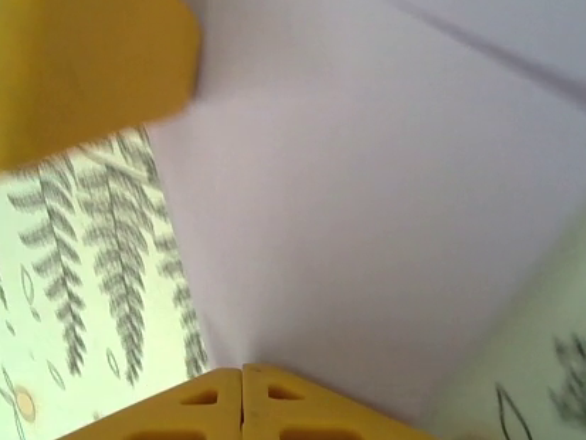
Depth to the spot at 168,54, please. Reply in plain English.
The distance between the lens and the spot at 168,54 is 0.081 m.
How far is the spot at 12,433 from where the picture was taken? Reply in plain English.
Seen from the camera, the spot at 12,433 lies at a depth of 0.146 m.
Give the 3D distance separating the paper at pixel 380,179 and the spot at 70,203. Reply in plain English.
The Euclidean distance from the paper at pixel 380,179 to the spot at 70,203 measures 0.070 m.
